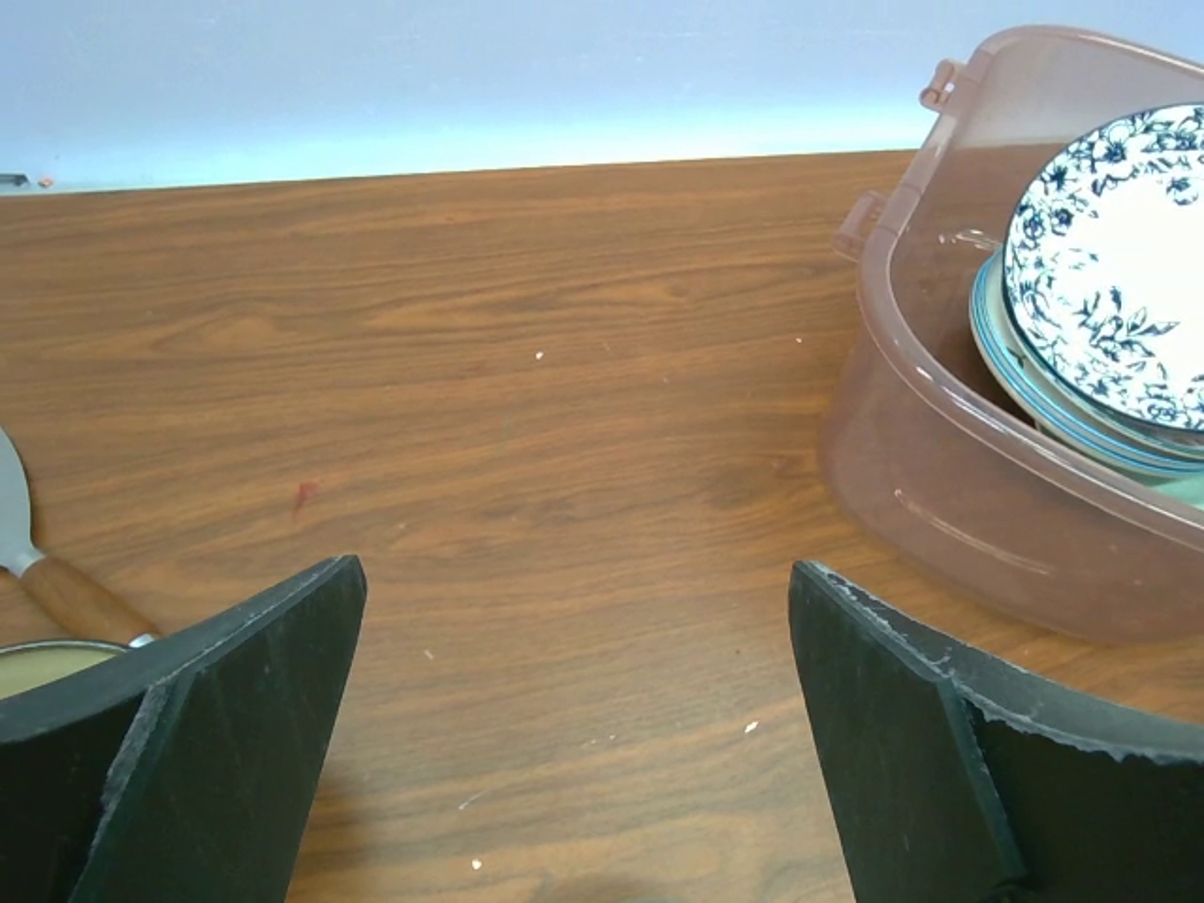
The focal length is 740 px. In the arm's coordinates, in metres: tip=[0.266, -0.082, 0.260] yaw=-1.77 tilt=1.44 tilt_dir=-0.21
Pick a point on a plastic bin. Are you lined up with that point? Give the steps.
Plastic bin: pixel (1063, 544)
Where the gripper would land if lowered vertically: (552, 799)
Error right in the image ~ 0.243 m
Error up in the image ~ 0.101 m
Image right, in the arm's axes = (cos(yaw), sin(yaw)) = (cos(-1.77), sin(-1.77)) = (-0.198, -0.980)
Image up, in the arm's axes = (-sin(yaw), cos(yaw)) = (0.980, -0.198)
Move = error right * image right + error up * image up = 0.243 * (-0.198, -0.980) + 0.101 * (0.980, -0.198) = (0.051, -0.258) m
New position = tip + move = (0.266, -0.082) + (0.051, -0.258) = (0.317, -0.340) m
Distance to move = sqrt(0.051**2 + (-0.258)**2) = 0.263 m
Lined up (within 0.02 m)? 0.263 >= 0.02, so no
